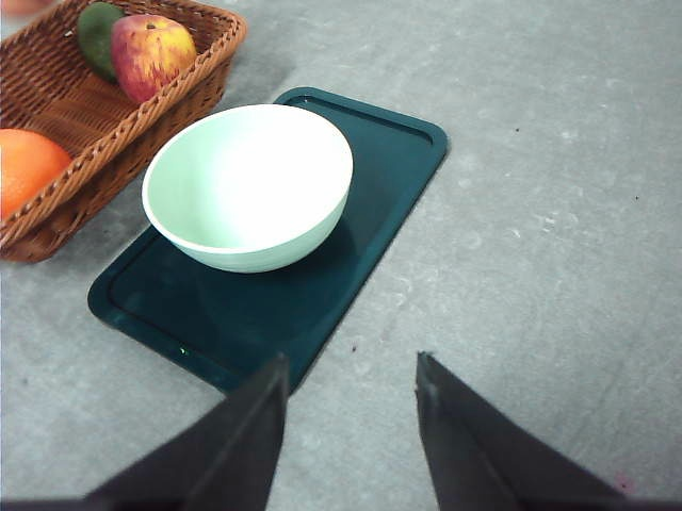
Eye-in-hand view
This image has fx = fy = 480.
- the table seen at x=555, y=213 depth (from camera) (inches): 13.9
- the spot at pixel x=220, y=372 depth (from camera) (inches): 11.4
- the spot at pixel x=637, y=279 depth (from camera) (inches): 12.5
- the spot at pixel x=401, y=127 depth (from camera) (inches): 16.1
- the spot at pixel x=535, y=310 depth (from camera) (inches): 12.1
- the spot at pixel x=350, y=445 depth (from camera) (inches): 10.5
